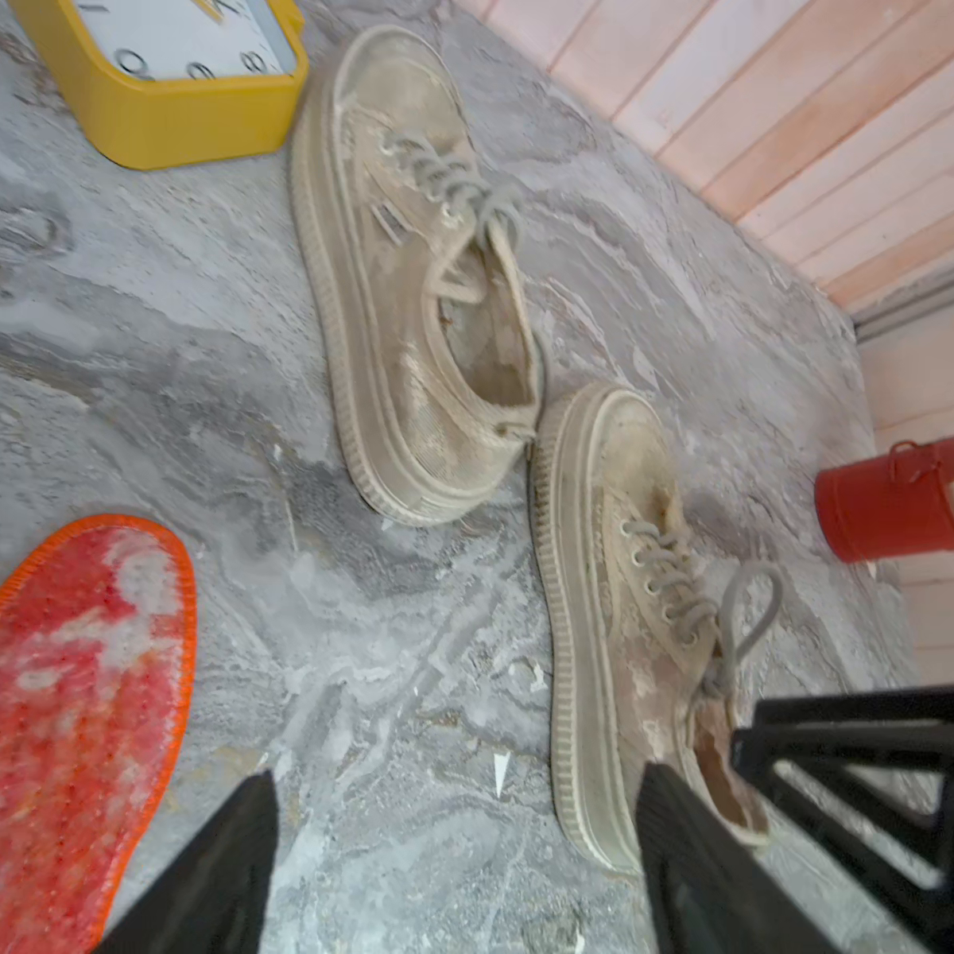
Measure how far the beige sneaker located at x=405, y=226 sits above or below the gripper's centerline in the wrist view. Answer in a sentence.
To bring the jaws onto the beige sneaker located at x=405, y=226 vertically in the wrist view, the gripper should travel 0.078 m up.

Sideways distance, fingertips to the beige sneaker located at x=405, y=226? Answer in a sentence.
Centering the tool tip on the beige sneaker located at x=405, y=226 calls for a sideways translation of 0.022 m to the left.

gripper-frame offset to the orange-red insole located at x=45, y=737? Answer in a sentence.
It's 0.136 m to the left, 0.060 m down and 0.060 m forward in the gripper's frame.

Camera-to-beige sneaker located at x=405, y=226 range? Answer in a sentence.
The beige sneaker located at x=405, y=226 is at a depth of 0.225 m.

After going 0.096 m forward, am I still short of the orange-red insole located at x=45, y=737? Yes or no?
no

